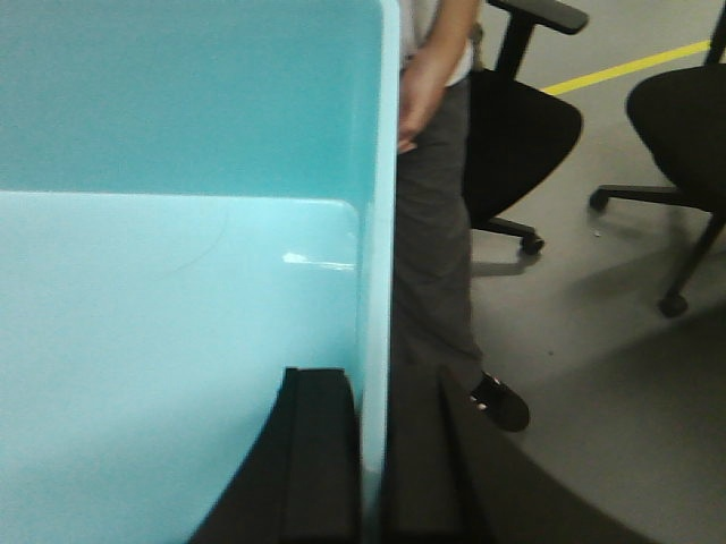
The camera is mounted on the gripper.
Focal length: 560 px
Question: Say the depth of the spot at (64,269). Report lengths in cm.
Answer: 23 cm.

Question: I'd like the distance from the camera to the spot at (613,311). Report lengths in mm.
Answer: 1408 mm.

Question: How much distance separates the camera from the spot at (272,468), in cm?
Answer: 8 cm.

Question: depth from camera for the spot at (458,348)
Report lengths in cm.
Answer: 101 cm.

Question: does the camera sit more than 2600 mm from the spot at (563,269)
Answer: No.

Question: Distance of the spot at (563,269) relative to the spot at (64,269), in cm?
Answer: 143 cm.

